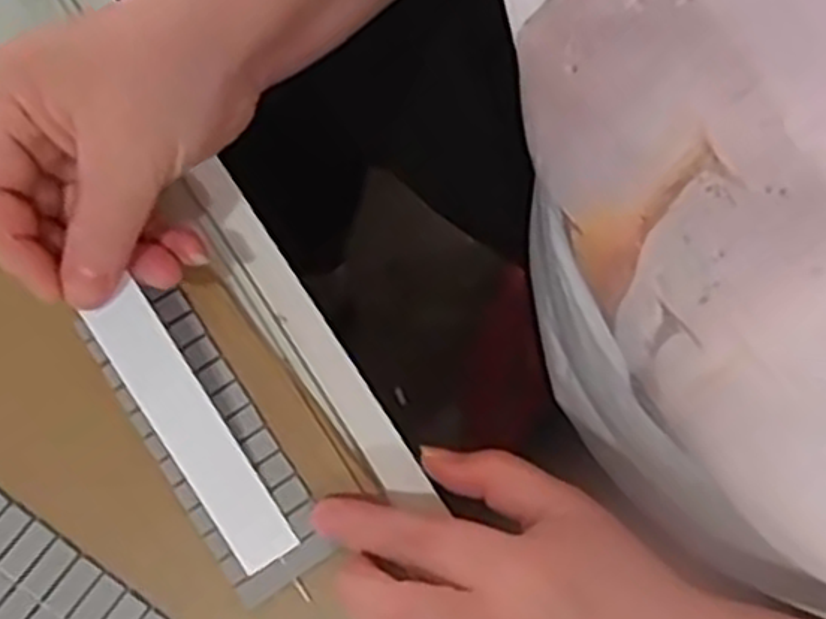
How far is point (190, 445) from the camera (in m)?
0.355
